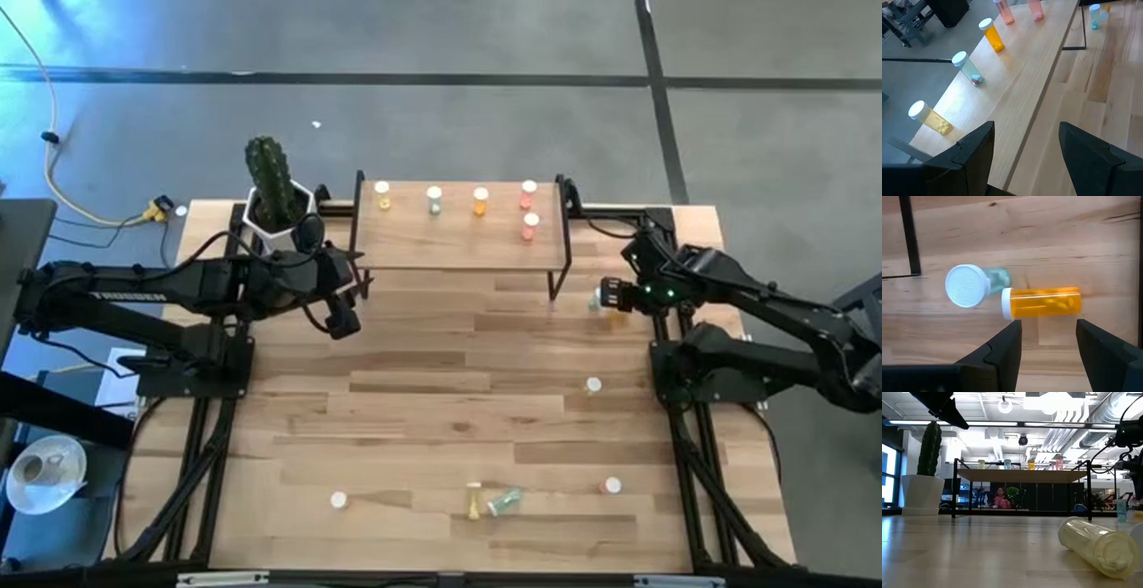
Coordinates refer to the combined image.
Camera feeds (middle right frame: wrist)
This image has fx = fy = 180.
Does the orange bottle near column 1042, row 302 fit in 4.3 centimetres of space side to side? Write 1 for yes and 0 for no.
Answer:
1
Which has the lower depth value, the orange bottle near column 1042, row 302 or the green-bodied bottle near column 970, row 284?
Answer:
The green-bodied bottle.
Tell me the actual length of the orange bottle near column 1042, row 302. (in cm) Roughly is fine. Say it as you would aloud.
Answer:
Six centimetres.
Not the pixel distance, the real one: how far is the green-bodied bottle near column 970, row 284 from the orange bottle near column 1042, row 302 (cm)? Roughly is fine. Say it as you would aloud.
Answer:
Six centimetres.
